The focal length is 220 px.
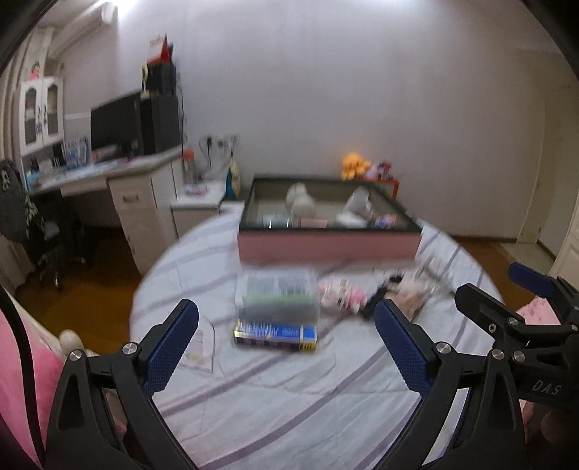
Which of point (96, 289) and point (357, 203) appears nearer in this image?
point (357, 203)

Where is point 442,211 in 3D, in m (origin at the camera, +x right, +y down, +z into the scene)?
(1.369, -0.234, 1.574)

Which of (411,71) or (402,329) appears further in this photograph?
(411,71)

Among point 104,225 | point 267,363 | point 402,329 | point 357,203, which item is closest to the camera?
point 402,329

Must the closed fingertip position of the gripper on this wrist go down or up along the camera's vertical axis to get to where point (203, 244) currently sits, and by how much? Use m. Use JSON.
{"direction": "up", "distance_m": 0.024}

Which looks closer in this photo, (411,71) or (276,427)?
(276,427)

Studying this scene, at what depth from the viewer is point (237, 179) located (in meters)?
1.316

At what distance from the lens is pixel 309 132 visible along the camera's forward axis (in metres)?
1.297

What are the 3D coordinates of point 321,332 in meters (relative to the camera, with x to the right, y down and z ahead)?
(0.037, 0.093, 0.205)

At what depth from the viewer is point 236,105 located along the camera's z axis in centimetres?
119.4

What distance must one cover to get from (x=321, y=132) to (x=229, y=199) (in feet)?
2.347

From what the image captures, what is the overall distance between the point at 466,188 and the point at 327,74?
1.511 meters

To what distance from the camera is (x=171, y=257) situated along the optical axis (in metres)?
0.297

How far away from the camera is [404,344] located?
7.5cm

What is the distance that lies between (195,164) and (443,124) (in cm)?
182.6

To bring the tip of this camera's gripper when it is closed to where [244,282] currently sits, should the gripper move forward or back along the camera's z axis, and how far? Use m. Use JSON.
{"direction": "forward", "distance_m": 0.094}

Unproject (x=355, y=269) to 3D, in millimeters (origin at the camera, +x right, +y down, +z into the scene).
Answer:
(97, 43, 293)

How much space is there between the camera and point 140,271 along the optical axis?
47.34 inches

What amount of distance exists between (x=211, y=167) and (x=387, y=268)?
1366 mm

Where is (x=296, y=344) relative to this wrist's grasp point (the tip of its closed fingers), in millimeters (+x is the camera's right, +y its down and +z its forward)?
(12, 60, 53)

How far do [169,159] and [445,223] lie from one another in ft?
7.202

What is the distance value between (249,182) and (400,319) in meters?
1.464

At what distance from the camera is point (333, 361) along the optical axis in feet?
0.574

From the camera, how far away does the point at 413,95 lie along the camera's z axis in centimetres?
111.7

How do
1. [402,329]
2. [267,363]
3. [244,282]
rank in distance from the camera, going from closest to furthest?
[402,329] < [267,363] < [244,282]

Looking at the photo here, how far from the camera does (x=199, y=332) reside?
0.196m

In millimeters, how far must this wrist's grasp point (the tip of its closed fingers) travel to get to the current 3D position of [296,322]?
98
